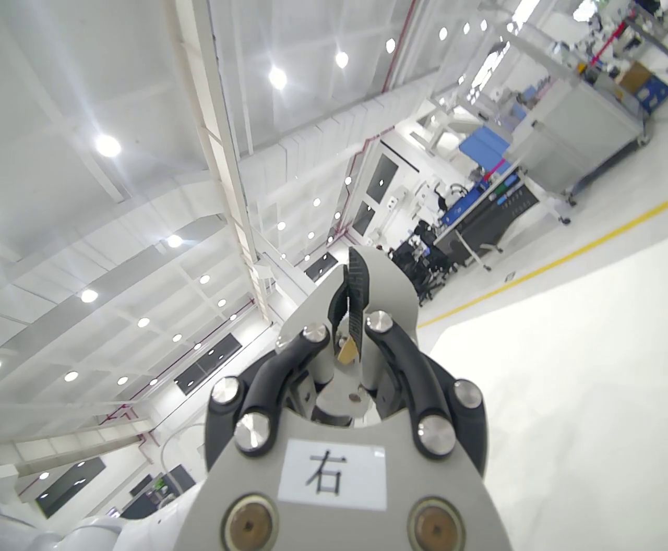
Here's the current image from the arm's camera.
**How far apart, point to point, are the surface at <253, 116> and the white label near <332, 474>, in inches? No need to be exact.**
They're about 169 inches apart.

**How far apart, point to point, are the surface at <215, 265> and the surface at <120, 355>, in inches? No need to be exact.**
They're about 105 inches apart.

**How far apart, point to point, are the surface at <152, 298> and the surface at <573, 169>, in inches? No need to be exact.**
They're about 254 inches apart.

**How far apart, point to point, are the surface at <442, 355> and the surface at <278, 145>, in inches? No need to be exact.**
They're about 160 inches apart.

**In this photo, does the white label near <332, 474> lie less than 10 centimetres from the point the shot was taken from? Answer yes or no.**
Yes.

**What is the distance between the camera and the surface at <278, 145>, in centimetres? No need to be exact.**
It's 389 centimetres away.

